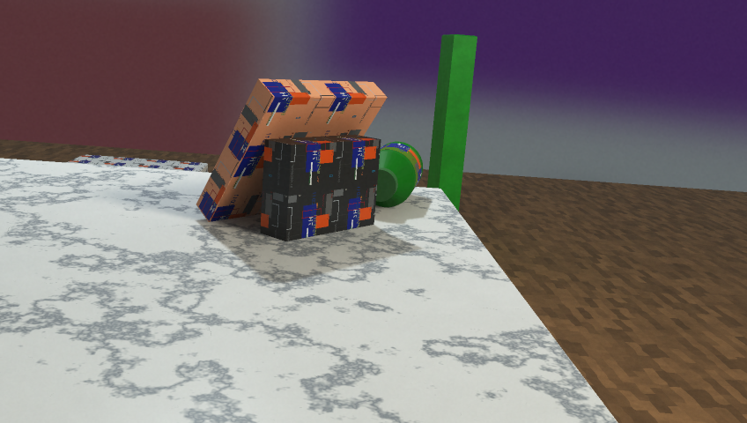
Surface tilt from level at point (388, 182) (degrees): 90 deg
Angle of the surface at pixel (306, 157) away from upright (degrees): 0 deg
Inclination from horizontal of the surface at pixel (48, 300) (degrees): 0 deg
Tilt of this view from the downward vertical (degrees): 78 deg
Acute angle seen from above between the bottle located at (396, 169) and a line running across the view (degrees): 81 deg
